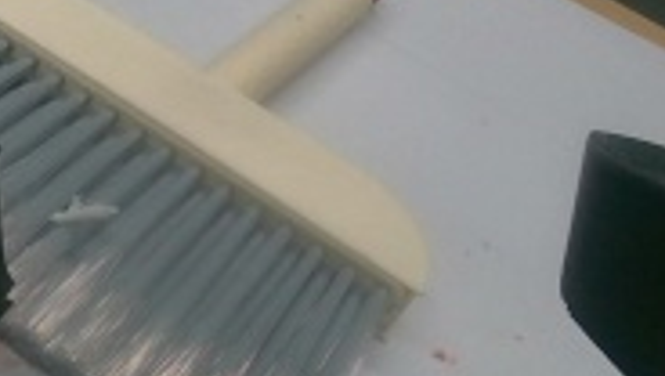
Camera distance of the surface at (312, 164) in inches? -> The surface at (312, 164) sits about 8.7 in away.
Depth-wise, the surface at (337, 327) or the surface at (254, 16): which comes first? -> Looks like the surface at (337, 327).
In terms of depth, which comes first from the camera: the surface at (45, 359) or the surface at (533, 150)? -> The surface at (45, 359) is closer to the camera.
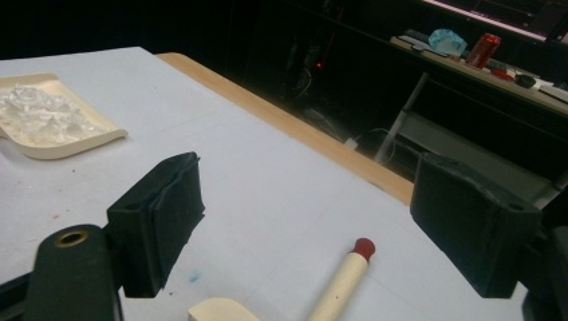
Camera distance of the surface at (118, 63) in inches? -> The surface at (118, 63) sits about 20.7 in away.
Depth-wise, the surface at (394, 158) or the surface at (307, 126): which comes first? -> Looks like the surface at (307, 126).
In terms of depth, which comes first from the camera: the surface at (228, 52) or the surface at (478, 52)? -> The surface at (478, 52) is closer to the camera.
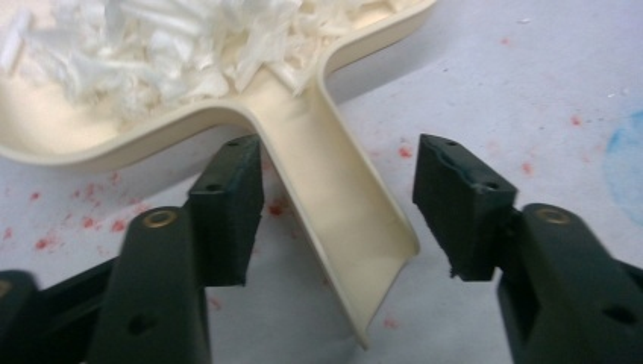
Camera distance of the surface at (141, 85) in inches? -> The surface at (141, 85) sits about 4.8 in away.
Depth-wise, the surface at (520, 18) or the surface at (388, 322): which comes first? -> Looks like the surface at (388, 322).
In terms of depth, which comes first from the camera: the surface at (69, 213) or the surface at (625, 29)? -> The surface at (69, 213) is closer to the camera.
